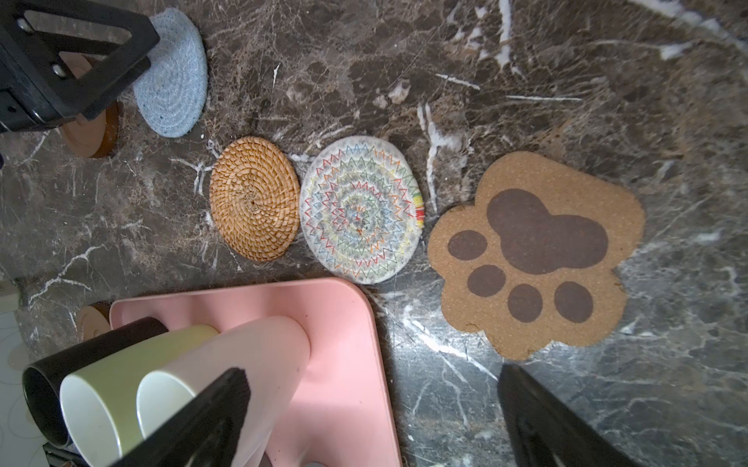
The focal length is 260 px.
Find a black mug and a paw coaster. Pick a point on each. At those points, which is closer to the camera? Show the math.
Black mug: at (84, 351), depth: about 26.6 cm
Paw coaster: at (526, 253), depth: about 16.7 cm
Depths: 16.7 < 26.6
Closer: paw coaster
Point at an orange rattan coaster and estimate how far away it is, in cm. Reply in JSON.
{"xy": [253, 179], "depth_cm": 23.8}
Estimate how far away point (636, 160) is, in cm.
14.6
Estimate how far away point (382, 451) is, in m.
0.235
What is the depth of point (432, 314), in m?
0.203
